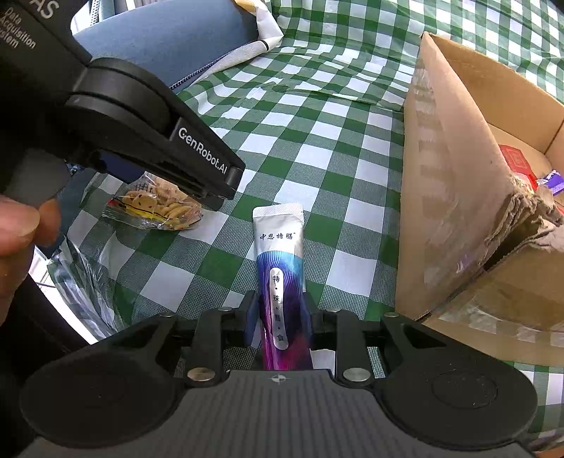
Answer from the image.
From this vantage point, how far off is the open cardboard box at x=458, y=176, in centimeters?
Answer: About 10.7 cm.
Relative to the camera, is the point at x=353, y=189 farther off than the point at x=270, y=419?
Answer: Yes.
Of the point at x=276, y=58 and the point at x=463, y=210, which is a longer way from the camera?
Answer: The point at x=276, y=58.
